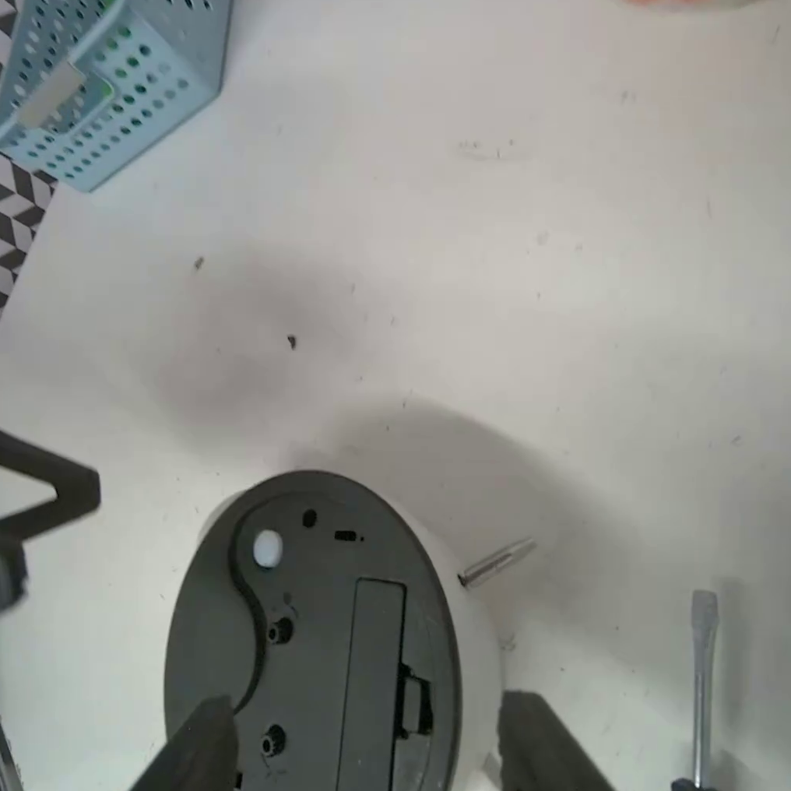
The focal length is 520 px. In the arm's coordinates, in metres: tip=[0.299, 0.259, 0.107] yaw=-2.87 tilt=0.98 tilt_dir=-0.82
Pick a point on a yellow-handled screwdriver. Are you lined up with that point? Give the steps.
Yellow-handled screwdriver: at (704, 680)
Spot straight below the gripper: (458, 693)
Gap right in the picture: about 0.051 m
Gap up in the picture: about 0.003 m
Picture right, in the arm's axes = (cos(yaw), sin(yaw)) = (cos(-2.87), sin(-2.87)) = (-0.963, -0.268)
Picture up, in the arm's axes = (-sin(yaw), cos(yaw)) = (0.268, -0.963)
Move = gap right * picture right + gap up * picture up = 0.051 * (-0.963, -0.268) + 0.003 * (0.268, -0.963) = (-0.048, -0.017) m
Goal = tip + move = (0.299, 0.259) + (-0.048, -0.017) = (0.251, 0.242) m
Distance to move = sqrt((-0.048)^2 + (-0.017)^2) = 0.051 m
Lined up (within 0.02 m)? 0.051 >= 0.02, so no
